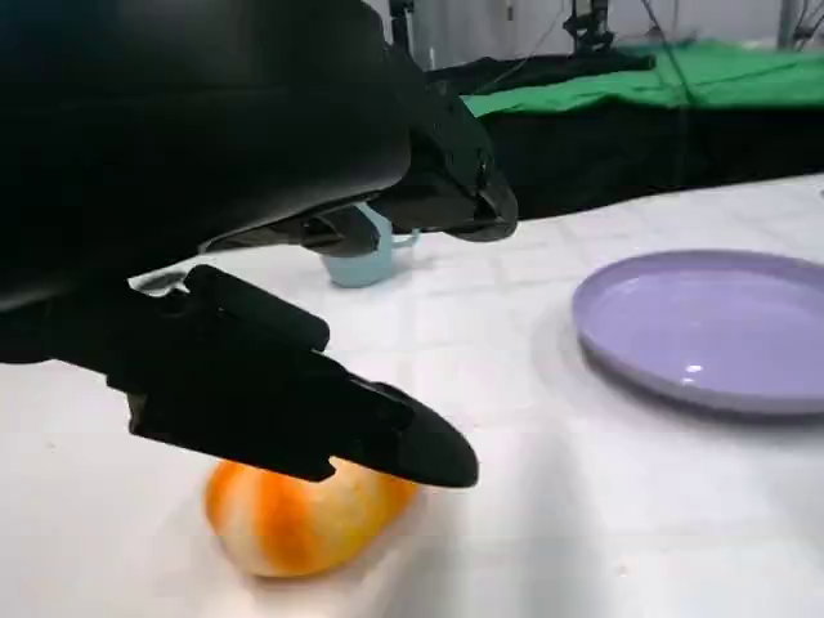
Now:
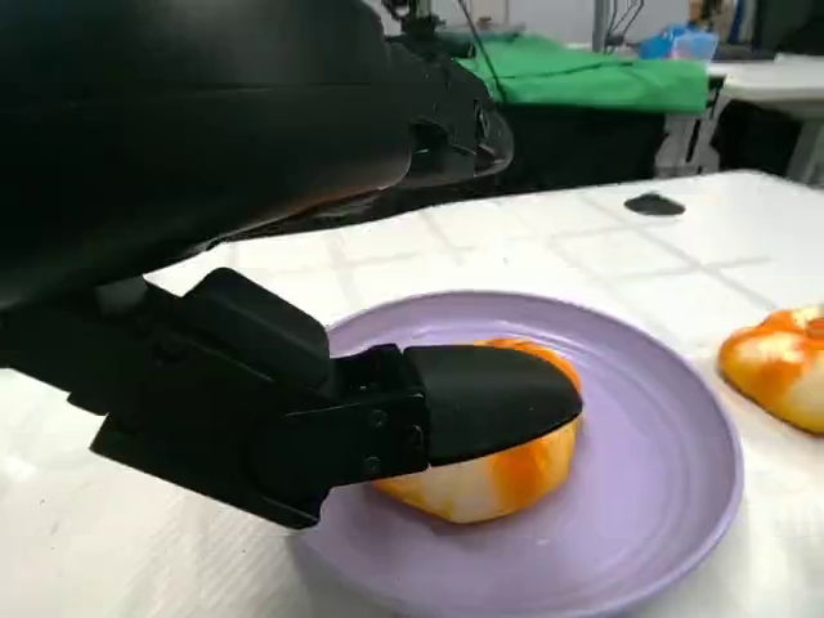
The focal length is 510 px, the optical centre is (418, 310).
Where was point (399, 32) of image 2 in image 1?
[577, 50]
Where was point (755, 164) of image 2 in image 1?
out of view
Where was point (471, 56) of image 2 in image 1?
[653, 66]
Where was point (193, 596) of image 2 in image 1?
[555, 402]
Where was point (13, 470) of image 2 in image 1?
[412, 345]
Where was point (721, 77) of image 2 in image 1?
out of view
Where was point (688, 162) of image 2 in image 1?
out of view
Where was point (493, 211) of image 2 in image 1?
[694, 201]
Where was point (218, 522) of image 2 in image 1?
[553, 373]
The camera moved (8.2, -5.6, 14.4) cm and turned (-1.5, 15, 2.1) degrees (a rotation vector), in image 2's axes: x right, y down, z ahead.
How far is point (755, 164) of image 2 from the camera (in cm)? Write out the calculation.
Same point in image 1: out of view, so can't triangulate
Depth ~ 138.2 cm
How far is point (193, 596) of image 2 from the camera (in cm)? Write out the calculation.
Same point in image 1: (555, 402)
Lens distortion: small
Without the rotation = (555, 402) rotated by (1.5, -15, -2.1) degrees = (421, 383)
Shift in x = 421 - 193 = 228 px
Pixels from centre = 421 - 418 = 3 px
Depth = (focal length * move right - pixels from centre * move ahead) / shift = (510 * 8.2 - 3 * 14.4) / 228 = (4182 - 43.2) / 228 = 4138.8 / 228 = 18.2 cm
